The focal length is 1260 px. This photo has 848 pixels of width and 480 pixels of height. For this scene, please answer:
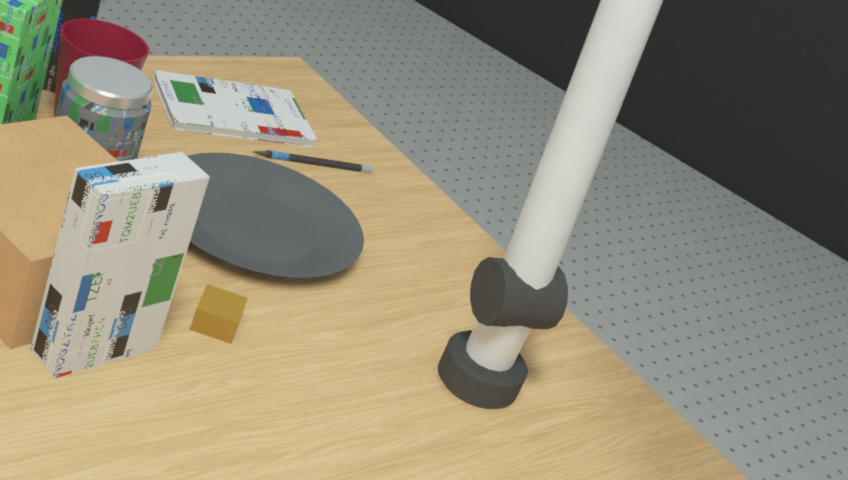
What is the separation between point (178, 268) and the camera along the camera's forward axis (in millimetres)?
1012

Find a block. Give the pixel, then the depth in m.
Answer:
(218, 313), 1.087 m

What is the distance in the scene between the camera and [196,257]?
3.902ft

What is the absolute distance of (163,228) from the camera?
3.178ft

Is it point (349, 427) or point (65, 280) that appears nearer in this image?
point (65, 280)

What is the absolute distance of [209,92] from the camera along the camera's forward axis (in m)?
1.460

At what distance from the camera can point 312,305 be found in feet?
3.905

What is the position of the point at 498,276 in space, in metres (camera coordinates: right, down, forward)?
(0.065, 0.032, 1.097)

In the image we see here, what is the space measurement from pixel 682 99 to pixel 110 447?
3.261m

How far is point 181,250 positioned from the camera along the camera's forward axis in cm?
100.1

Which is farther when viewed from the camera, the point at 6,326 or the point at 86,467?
the point at 6,326

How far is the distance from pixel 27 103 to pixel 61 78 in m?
0.077

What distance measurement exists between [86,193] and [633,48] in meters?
0.442

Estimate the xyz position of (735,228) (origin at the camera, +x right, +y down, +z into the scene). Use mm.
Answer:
(924, -34, 3731)

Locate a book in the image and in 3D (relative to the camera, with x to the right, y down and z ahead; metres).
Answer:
[232, 109], at (-0.220, -0.150, 1.444)

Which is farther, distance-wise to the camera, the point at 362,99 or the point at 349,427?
the point at 362,99

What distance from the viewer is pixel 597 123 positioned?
3.402 ft

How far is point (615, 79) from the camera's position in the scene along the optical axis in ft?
3.352

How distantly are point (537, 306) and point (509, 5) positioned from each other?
3.228 m
